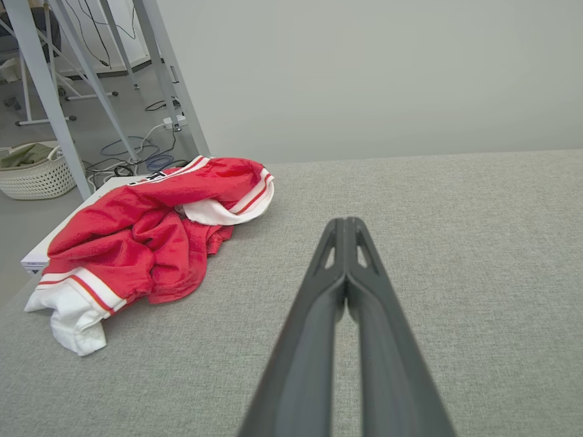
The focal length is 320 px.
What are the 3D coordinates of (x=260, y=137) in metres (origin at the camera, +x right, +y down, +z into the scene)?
(-0.071, -0.185, 0.723)

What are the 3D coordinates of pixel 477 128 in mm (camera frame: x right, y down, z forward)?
(377, -184, 584)

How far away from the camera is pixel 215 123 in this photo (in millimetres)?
725

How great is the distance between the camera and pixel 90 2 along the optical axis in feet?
7.513

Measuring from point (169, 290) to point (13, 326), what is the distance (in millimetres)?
168

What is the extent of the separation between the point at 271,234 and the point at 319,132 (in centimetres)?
40.5

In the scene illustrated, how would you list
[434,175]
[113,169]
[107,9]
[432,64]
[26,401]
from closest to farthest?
[26,401]
[434,175]
[432,64]
[113,169]
[107,9]

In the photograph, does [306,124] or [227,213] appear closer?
[227,213]

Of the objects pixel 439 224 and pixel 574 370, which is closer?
pixel 574 370

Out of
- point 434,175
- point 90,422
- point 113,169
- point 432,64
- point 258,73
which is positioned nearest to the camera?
point 90,422

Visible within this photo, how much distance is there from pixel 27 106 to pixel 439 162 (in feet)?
8.347

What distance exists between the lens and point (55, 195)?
1273mm

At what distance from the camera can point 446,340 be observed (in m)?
0.217

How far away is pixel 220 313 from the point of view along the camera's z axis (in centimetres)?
27.6

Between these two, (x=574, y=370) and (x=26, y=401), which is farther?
(x=26, y=401)

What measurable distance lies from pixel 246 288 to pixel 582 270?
29.1cm

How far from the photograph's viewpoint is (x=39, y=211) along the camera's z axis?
1238mm

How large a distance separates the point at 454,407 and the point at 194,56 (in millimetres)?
698

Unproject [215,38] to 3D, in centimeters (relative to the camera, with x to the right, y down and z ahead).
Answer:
(-14.6, -34.5, 60.4)

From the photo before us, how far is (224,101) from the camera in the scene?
2.250ft

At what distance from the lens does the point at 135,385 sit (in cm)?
24.5

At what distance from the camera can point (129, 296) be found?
0.268 metres

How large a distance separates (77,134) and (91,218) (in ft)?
6.200
